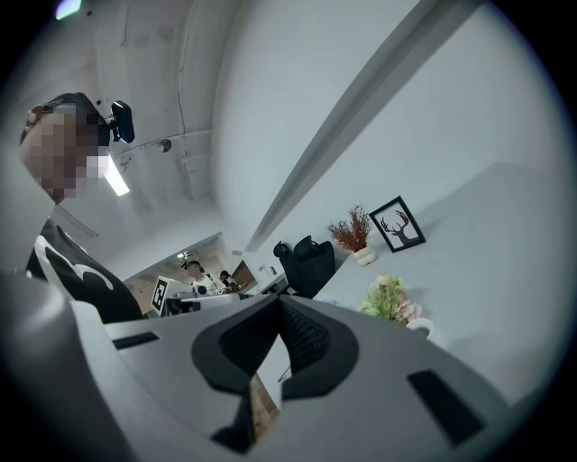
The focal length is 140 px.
(1) Is it the case that point (167, 159) is closer to the camera than point (391, 222)?
Solution: no
(2) Who's farther from the camera here, point (218, 124) or point (393, 290)?
Solution: point (218, 124)
(3) Let me know the depth of point (284, 234). Give it in meters. Leave out the unit.
Solution: 1.63
(4) Estimate the true distance between point (167, 159) and point (238, 205). Give it in meters. Leave out the unit.
Solution: 1.47
(5) Please give distance of point (393, 290) from point (218, 124). Give it in meters. Leave out the unit.
Solution: 2.16
(6) I want to know how far point (211, 115) is from the camera. Give it in meters. Leave out the unit.
Solution: 1.41
